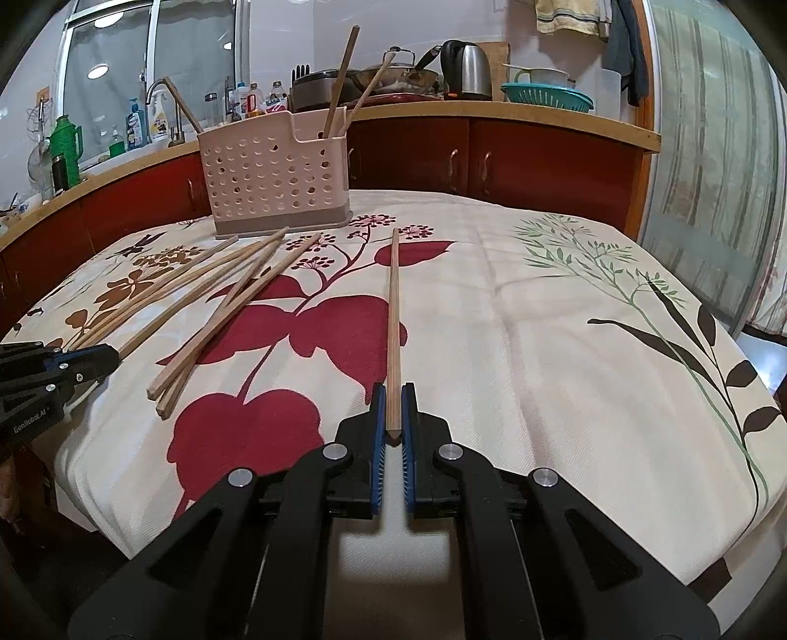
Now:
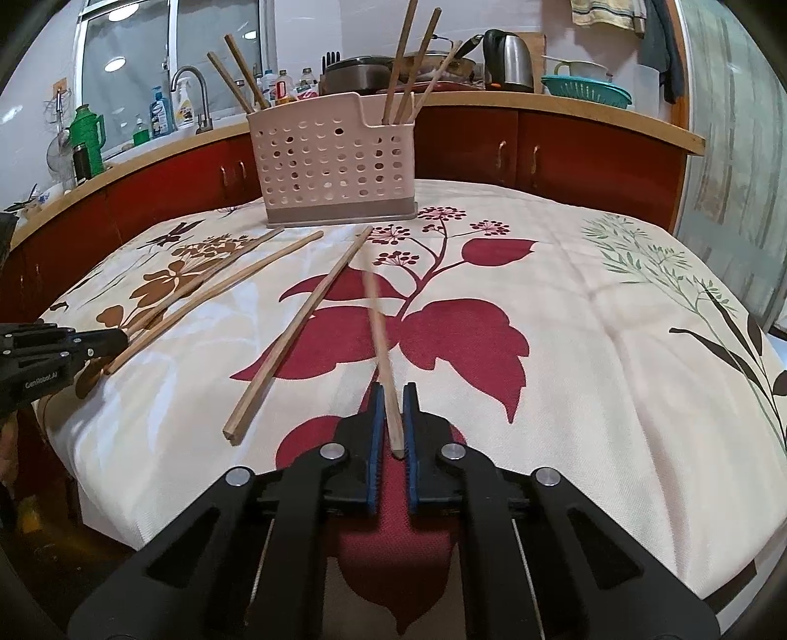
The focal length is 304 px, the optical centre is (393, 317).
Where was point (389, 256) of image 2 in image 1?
[307, 261]
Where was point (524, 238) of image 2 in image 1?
[444, 239]
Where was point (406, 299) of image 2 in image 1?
[307, 298]
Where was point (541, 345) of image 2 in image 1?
[421, 336]
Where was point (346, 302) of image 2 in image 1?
[257, 302]
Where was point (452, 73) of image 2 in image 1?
[414, 84]
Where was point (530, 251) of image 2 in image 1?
[444, 251]
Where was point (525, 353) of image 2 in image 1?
[401, 343]
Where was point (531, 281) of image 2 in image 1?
[434, 278]
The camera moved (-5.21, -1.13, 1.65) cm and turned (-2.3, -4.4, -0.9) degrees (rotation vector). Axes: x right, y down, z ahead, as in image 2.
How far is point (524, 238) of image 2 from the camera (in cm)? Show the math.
Match in image 1: (444, 239)
Lens distortion: too large to triangulate
Depth ~ 27.0 cm
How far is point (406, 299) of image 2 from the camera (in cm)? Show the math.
Match in image 1: (307, 298)
Lens distortion: small
With the camera's turn undone = (307, 298) rotated by (2.3, 4.4, 0.9) degrees = (332, 285)
Shift in x = 332 - 406 = -74 px
Pixels from centre = 332 - 393 = -61 px
Depth = (focal length * move right - pixels from centre * move ahead) / shift = (304 * (-5.21) - (-61) * 1.65) / (-74) = (-1583.84 - (-100.65)) / (-74) = -1483.19 / (-74) = 20.0 cm
